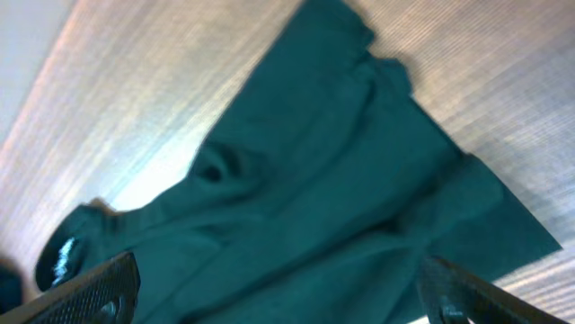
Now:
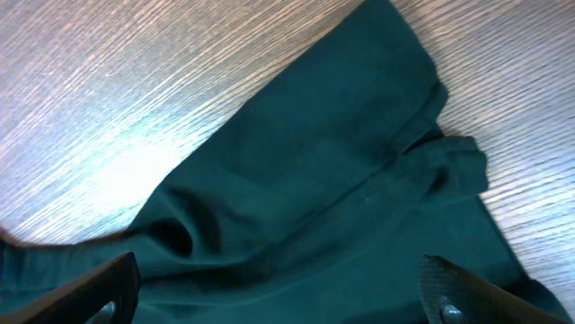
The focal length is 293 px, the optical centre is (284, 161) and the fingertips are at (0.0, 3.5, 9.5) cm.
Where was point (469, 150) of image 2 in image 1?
[389, 64]
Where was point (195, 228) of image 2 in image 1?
[224, 166]
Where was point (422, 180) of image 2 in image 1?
[360, 90]
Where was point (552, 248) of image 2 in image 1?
[480, 131]
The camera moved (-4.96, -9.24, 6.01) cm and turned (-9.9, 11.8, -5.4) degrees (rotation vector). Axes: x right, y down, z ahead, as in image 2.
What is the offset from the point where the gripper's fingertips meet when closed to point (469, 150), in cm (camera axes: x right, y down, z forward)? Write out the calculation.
Same point in image 1: (389, 64)
Lens distortion: small
Corrected for the turn = (389, 64) rotated by (9.9, -11.8, 5.4) degrees = (341, 19)
Disparity in y = 19 − 150 = -131 px
Pixels from centre = 19 − 161 = -142 px
Depth = (focal length × move down − pixels from centre × move ahead) / disparity = (293 × (-9.24) − (-142) × 6.01) / (-131) = (-2707.32 − (-853.42)) / (-131) = -1853.9 / (-131) = 14.2 cm
Right of the camera = (x − centre x) × depth / focal length = (469 − 284) × 14.2 / 293 = 9.0 cm
Down from the camera = (y − centre y) × depth / focal length = (150 − 161) × 14.2 / 293 = -0.5 cm
Offset = (right, down, depth) − fingertips = (9.0, -0.5, 14.2) − (0.0, 3.5, 9.5) = (9.0, -4.0, 4.7) cm
Between the fingers? no
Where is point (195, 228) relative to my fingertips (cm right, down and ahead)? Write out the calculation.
Same point in image 1: (224, 166)
Lens distortion: small
Corrected for the turn = (224, 166) rotated by (9.9, -11.8, 5.4) degrees = (158, 104)
Disparity in y = 104 − 228 = -124 px
Pixels from centre = 104 − 161 = -57 px
Depth = (focal length × move down − pixels from centre × move ahead) / disparity = (293 × (-9.24) − (-57) × 6.01) / (-124) = (-2707.32 − (-342.57)) / (-124) = -2364.75 / (-124) = 19.1 cm
Right of the camera = (x − centre x) × depth / focal length = (195 − 284) × 19.1 / 293 = -5.8 cm
Down from the camera = (y − centre y) × depth / focal length = (228 − 161) × 19.1 / 293 = 4.4 cm
Offset = (right, down, depth) − fingertips = (-5.8, 4.4, 19.1) − (0.0, 3.5, 9.5) = (-5.8, 0.9, 9.6) cm
Between the fingers? no
